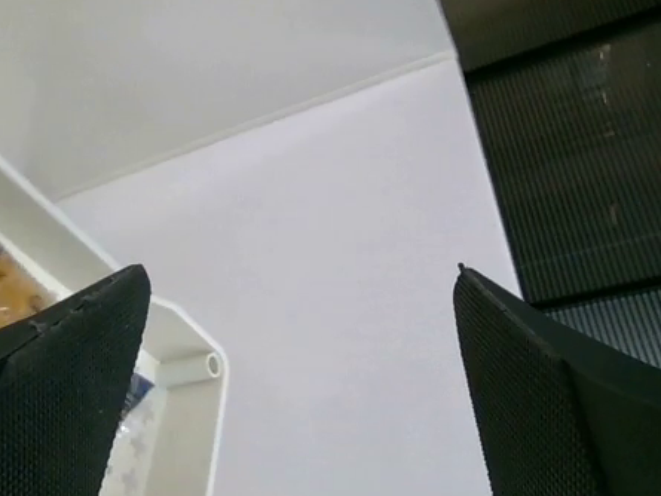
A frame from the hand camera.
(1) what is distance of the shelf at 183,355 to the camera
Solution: 16.2in.
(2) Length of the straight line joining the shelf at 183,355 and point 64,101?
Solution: 11.4in.
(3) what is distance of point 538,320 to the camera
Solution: 4.2in.
